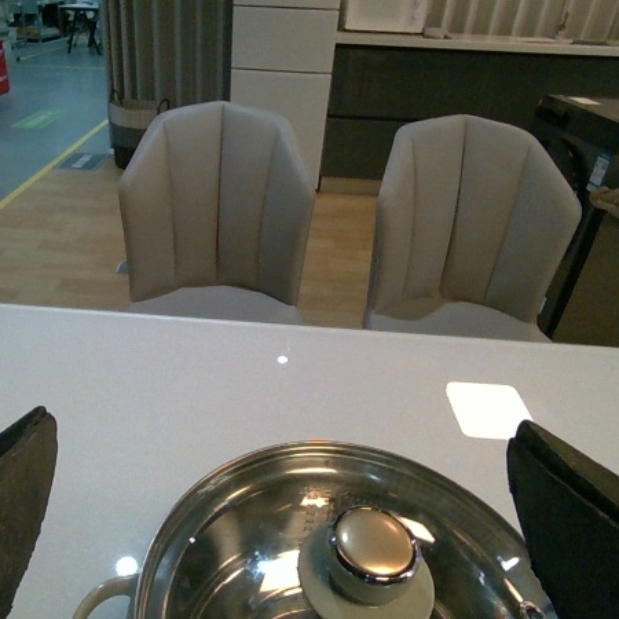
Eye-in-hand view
wrist frame vert delta from the tool axis to the knob ... 6.1 in down
remaining TCP advance to the knob ... 3.6 in
lateral correction for the knob ... right
